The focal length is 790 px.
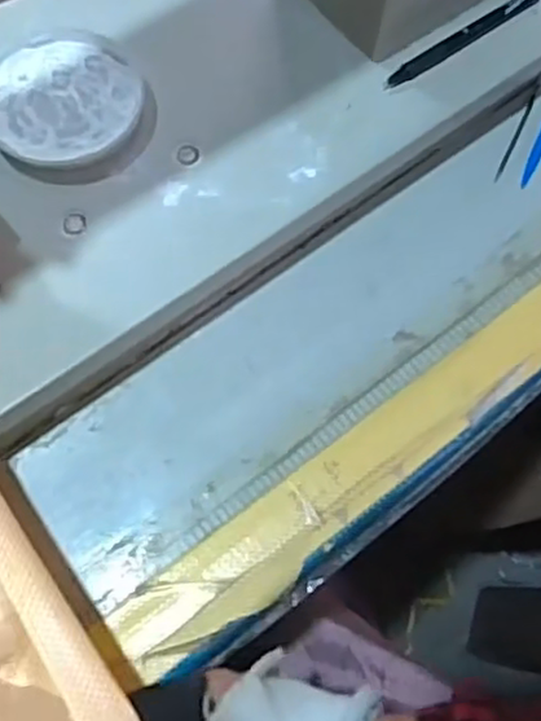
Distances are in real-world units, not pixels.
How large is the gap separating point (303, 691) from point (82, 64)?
0.36 metres

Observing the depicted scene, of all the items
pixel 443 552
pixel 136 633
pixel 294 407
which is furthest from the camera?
pixel 443 552

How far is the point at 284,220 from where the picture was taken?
1.406 ft

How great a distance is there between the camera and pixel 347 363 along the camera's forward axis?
0.46 metres

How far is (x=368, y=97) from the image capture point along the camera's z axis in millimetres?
461

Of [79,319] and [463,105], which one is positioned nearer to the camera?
[79,319]

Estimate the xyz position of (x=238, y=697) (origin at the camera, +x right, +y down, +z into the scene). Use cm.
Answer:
(-1.2, 13.2, 32.2)

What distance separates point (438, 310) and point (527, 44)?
175mm

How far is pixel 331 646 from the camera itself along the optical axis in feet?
1.78

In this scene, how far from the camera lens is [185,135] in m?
0.45

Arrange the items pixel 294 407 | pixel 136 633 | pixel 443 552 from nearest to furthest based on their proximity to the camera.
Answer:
pixel 136 633
pixel 294 407
pixel 443 552

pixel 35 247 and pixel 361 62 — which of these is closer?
pixel 35 247

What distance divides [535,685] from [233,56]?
3.421ft

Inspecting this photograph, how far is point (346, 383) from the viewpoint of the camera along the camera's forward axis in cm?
45.7

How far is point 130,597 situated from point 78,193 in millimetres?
217

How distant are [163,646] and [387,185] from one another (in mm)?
299

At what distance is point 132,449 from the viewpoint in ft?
1.46

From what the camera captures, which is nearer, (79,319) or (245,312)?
(79,319)

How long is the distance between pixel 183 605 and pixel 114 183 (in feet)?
0.75

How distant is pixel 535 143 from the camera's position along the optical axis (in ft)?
1.71

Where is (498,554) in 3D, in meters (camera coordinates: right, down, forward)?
(0.320, 0.270, 1.126)

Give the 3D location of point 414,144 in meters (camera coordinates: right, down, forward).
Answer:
(0.084, -0.126, 0.454)

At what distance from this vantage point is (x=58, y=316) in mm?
409
